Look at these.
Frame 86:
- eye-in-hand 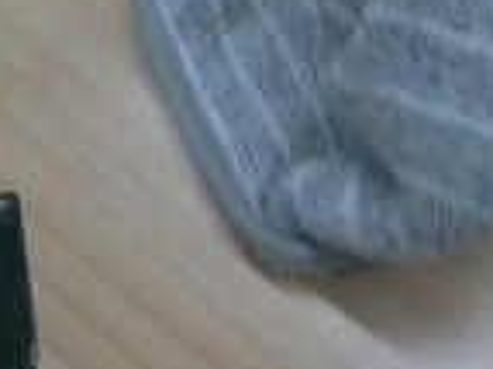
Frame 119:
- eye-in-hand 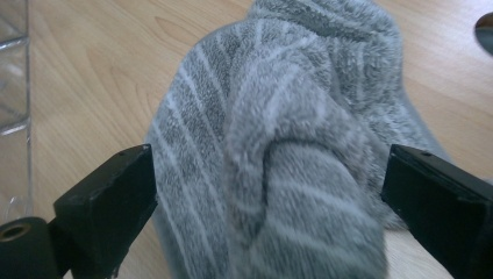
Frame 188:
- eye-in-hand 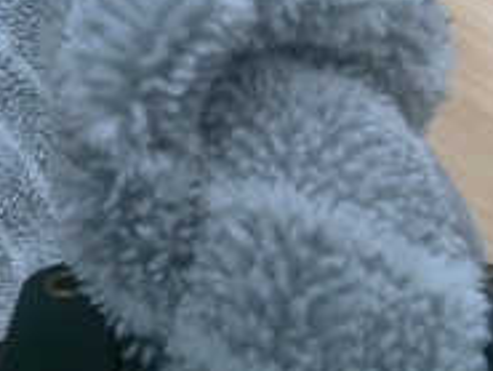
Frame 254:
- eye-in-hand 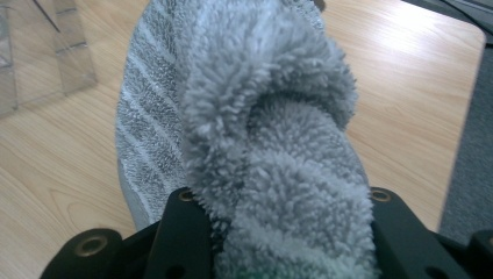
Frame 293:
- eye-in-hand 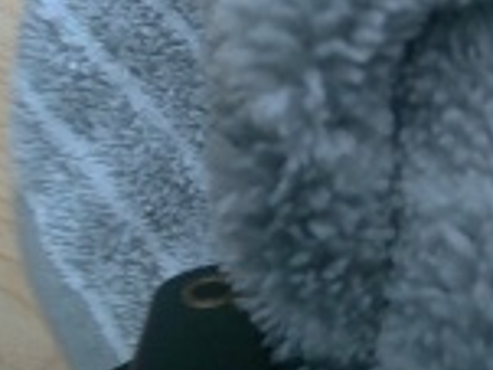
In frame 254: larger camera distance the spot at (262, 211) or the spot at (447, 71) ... the spot at (447, 71)
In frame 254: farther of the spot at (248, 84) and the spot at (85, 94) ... the spot at (85, 94)
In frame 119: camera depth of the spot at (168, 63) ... 185 mm
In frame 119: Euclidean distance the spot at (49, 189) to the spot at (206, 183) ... 99 mm
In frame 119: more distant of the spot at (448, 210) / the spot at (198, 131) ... the spot at (198, 131)
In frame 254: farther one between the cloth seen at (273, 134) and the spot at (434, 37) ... the spot at (434, 37)
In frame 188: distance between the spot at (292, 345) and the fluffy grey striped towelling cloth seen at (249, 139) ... 24 mm
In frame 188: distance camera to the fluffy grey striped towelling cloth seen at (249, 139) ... 71 mm
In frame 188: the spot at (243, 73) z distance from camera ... 72 mm
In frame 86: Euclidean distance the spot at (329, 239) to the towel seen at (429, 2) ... 60 mm
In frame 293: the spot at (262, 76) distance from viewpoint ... 70 mm
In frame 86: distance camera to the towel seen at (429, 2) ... 146 mm
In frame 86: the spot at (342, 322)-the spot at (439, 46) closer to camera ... the spot at (439, 46)
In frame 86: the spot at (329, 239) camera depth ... 175 mm
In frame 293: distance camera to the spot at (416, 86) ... 70 mm
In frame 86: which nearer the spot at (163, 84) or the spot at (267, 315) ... the spot at (267, 315)
